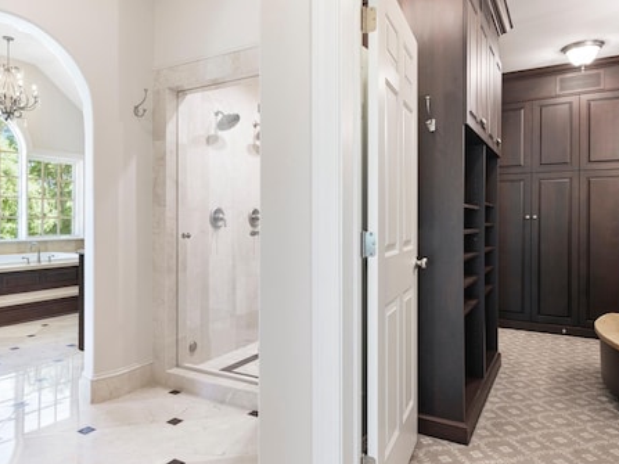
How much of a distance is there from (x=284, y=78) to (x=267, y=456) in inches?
56.4

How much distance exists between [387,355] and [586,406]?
6.98ft

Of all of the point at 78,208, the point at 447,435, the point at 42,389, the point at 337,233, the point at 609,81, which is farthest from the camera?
the point at 78,208

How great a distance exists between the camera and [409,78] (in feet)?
7.00

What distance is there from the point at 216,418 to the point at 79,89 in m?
2.35

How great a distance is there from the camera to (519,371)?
3.76m

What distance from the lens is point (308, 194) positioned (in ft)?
5.26

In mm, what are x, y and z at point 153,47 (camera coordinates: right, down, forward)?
(-1192, -1400, 3245)

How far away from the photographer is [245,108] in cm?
410

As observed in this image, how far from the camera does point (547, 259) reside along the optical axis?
4989mm

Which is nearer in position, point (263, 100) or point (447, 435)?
point (263, 100)

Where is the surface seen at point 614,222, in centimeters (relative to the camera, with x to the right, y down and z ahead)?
(312, -11, 473)

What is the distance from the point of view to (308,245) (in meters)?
1.61

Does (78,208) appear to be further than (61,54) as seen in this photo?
Yes

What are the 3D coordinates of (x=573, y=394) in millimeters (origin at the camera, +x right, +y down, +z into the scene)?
(1876, 1150, 3306)

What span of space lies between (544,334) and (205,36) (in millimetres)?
4524

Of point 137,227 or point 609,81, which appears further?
point 609,81

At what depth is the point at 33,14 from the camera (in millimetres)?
2578

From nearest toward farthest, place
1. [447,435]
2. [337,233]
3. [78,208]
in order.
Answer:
[337,233]
[447,435]
[78,208]

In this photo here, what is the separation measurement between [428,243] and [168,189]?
6.20ft

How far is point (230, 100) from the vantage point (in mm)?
3912

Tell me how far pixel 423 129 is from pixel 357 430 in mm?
1666

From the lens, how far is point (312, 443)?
1594mm
